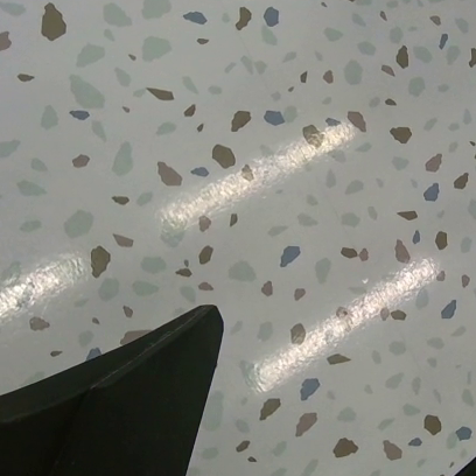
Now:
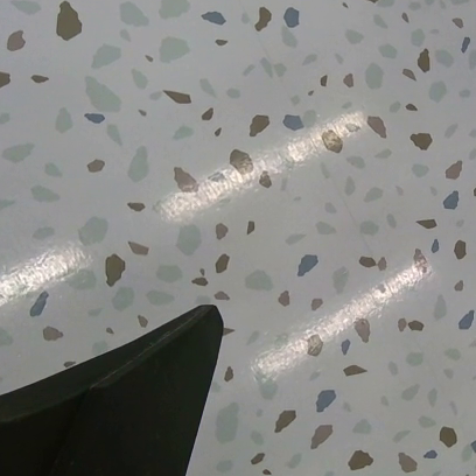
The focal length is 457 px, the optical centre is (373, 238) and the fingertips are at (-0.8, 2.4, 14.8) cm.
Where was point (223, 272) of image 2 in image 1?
[206, 263]
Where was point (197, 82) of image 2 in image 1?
[180, 79]
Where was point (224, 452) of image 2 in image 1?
[209, 439]
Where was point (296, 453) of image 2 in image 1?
[281, 440]
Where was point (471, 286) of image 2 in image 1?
[453, 276]
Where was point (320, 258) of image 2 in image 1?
[302, 249]
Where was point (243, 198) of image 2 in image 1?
[225, 191]
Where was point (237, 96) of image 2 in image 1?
[219, 92]
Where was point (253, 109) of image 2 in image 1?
[235, 105]
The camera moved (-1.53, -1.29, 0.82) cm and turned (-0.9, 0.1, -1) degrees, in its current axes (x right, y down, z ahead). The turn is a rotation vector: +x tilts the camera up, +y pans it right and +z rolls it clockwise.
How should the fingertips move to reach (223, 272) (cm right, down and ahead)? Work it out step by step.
Match in image 1: (206, 263)
Lens distortion: small
With the camera's turn undone = (206, 263) rotated by (0.9, -0.1, 1) degrees = (205, 253)
Shift in y = 253 - 272 = -19 px
Pixels from centre = 253 - 238 = 15 px
Depth = (focal length × move down - pixels from centre × move ahead) / shift = (457 × (-1.29) - 15 × 0.82) / (-19) = (-589.53 - 12.3) / (-19) = -601.83 / (-19) = 31.7 cm
Right of the camera = (x - centre x) × depth / focal length = (223 - 373) × 31.7 / 457 = -10.4 cm
Down from the camera = (y - centre y) × depth / focal length = (272 - 238) × 31.7 / 457 = 2.4 cm
From the fingertips = (right, down, depth) - fingertips = (-10.4, 2.4, 31.7) - (-0.8, 2.4, 14.8) = (-9.6, 0.0, 16.9) cm
Would closing now pinch that exact spot? no
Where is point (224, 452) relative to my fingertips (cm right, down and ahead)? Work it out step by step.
Match in image 1: (209, 439)
Lens distortion: small
With the camera's turn undone = (209, 439) rotated by (0.9, -0.1, 1) degrees = (206, 428)
Shift in y = 428 - 452 = -24 px
Pixels from centre = 428 - 238 = 190 px
Depth = (focal length × move down - pixels from centre × move ahead) / shift = (457 × (-1.29) - 190 × 0.82) / (-24) = (-589.53 - 155.8) / (-24) = -745.33 / (-24) = 31.1 cm
Right of the camera ≈ -10.3 cm
Down from the camera ≈ 14.7 cm
From the fingertips = (right, down, depth) - fingertips = (-10.3, 14.7, 31.1) - (-0.8, 2.4, 14.8) = (-9.5, 12.3, 16.3) cm
Would closing now pinch that exact spot? no
